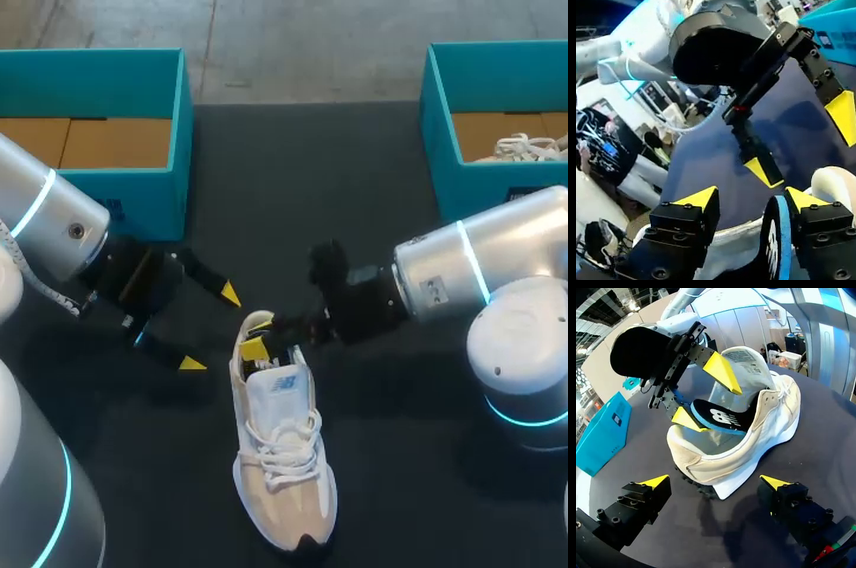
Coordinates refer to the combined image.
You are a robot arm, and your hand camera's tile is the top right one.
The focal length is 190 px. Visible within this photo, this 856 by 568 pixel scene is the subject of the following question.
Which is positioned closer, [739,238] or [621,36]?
[739,238]

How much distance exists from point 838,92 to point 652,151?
10.575 ft

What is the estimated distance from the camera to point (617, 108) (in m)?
3.010

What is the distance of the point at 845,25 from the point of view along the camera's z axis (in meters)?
0.252

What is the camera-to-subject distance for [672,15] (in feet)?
0.763

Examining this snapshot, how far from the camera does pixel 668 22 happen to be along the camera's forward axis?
23.3 cm

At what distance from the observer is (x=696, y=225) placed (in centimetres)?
8.1

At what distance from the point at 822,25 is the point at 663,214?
482mm

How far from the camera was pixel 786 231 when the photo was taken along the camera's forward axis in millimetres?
72

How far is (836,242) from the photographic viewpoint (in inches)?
2.24

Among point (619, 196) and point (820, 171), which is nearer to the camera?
point (820, 171)

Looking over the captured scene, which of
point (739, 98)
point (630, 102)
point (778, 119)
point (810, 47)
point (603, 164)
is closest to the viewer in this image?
point (810, 47)

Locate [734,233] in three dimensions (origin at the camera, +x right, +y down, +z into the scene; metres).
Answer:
(0.011, 0.071, 0.128)

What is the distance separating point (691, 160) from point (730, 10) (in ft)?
1.581

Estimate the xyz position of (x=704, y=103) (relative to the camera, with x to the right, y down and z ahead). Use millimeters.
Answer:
(-175, -550, 2791)

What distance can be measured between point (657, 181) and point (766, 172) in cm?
162.3

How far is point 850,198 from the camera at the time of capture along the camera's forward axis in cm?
7.2
